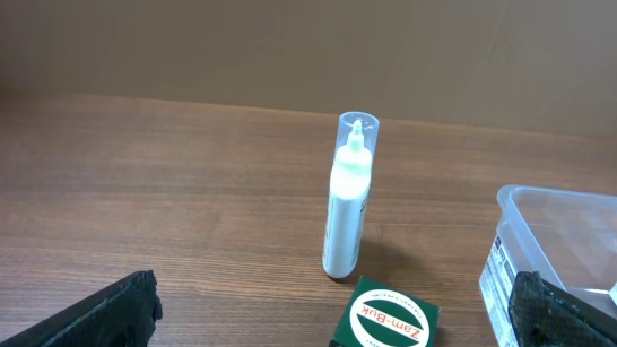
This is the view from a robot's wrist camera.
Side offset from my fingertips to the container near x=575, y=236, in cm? right by 20.3 cm
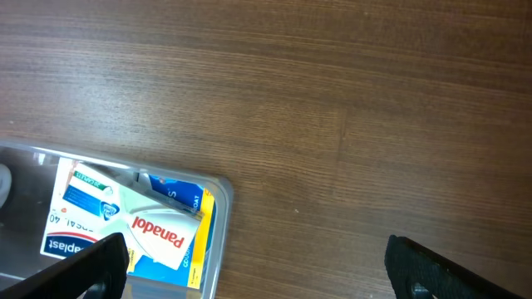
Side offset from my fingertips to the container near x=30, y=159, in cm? left by 27.5 cm
